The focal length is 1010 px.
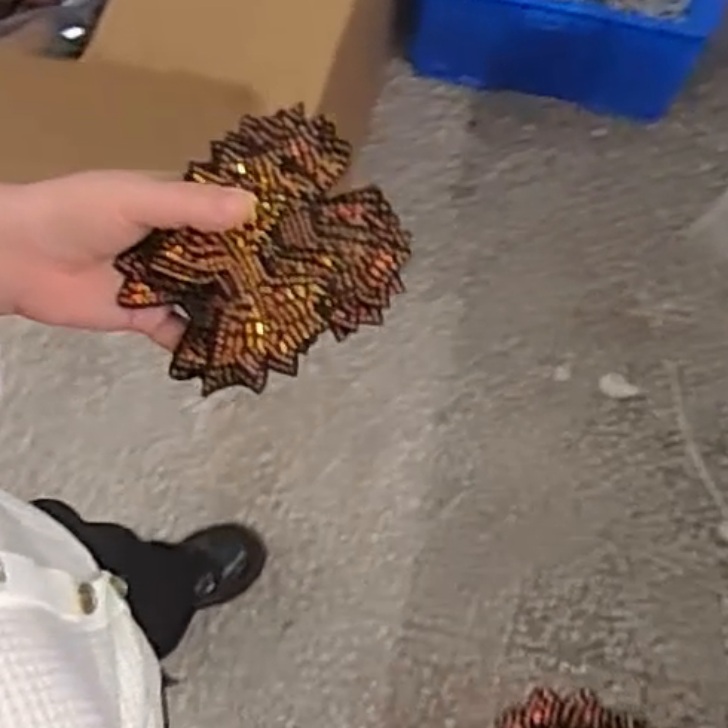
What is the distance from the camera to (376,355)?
1.419m

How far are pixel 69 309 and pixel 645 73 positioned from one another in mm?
1240

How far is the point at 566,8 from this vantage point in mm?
1362

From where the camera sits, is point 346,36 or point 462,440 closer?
point 462,440

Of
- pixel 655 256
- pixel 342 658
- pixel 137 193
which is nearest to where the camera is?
pixel 137 193

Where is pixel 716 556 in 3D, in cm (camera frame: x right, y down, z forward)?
(46.1, 25.1, 135.0)

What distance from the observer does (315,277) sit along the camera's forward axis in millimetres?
421

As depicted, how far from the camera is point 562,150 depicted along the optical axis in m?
1.539

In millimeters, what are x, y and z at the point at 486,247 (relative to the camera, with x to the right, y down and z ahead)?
(181, -172, 1486)

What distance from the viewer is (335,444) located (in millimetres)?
1377

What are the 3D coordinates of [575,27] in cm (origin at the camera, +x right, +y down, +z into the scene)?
(29.6, -47.0, 139.2)

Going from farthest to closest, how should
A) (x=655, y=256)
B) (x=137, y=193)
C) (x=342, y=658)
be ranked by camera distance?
1. (x=655, y=256)
2. (x=342, y=658)
3. (x=137, y=193)

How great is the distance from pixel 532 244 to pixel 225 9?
0.595 metres

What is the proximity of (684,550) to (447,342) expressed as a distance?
0.415 m

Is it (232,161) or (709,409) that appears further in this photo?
(709,409)

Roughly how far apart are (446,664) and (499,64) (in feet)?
2.807

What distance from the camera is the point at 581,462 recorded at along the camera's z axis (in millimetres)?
1383

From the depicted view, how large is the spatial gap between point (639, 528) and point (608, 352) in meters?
0.246

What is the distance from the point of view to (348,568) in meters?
1.328

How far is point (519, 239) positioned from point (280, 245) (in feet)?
3.639

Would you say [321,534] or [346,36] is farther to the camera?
[346,36]

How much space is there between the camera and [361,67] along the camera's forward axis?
156.7 cm

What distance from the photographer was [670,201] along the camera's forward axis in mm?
1524
